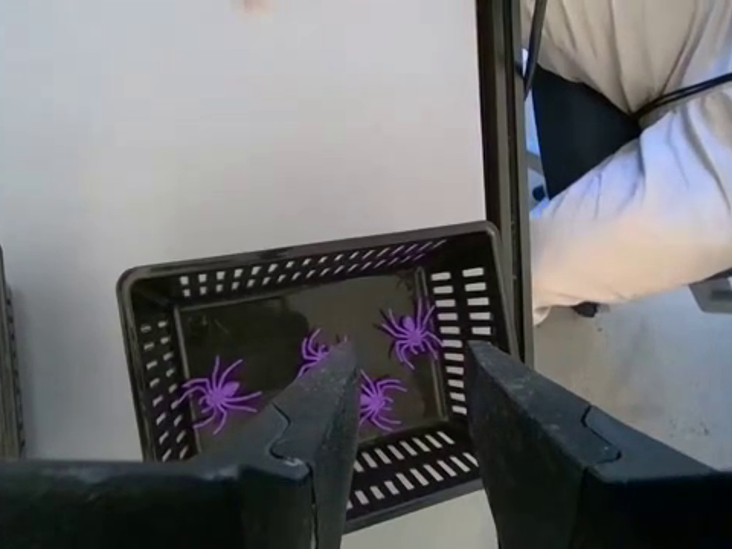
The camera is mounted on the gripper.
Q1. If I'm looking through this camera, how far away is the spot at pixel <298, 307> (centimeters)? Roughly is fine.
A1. 24cm

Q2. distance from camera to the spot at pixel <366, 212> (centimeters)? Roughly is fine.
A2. 26cm

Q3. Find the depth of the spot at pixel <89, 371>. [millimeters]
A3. 211mm

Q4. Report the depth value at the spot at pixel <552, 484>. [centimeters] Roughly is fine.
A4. 7cm

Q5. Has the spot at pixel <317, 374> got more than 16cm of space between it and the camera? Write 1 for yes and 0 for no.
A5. 0

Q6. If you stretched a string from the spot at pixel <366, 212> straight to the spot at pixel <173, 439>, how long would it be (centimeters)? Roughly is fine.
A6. 14cm

